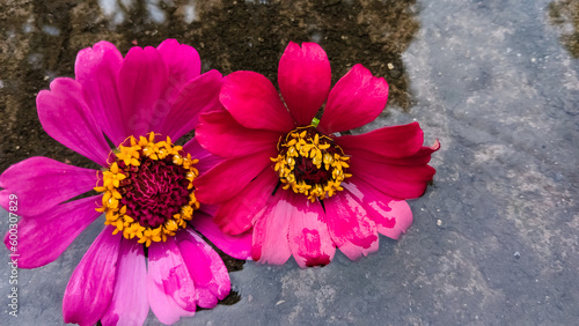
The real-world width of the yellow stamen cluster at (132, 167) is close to 2.7 centimeters.
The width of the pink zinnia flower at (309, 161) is 5.8 centimeters.
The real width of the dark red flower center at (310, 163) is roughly 2.0 centimeters.
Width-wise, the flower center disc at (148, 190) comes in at 2.5 centimeters.
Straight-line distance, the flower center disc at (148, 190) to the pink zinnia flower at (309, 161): 4.1 centimeters.
